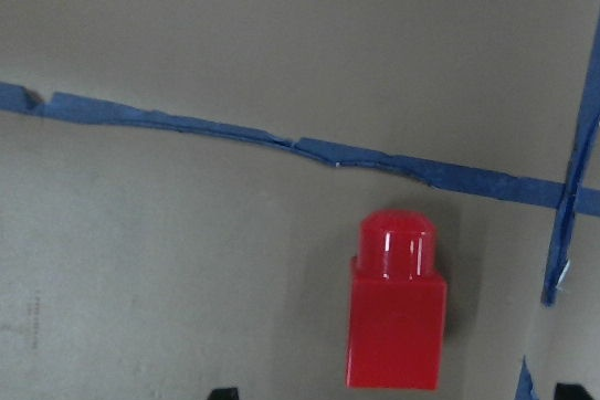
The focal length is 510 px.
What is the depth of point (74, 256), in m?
0.191
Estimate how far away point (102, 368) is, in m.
0.197
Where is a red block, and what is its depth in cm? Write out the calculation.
Pixel: (399, 292)
Endpoints: (394, 386), (402, 211)
Apparent span = √((402 - 394)² + (386 - 211)²) = 175 px
Real span ≈ 5.9 cm
Depth = focal length · real span / apparent span = 510 · 5.9 / 175 = 17.2 cm
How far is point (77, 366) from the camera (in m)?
0.197
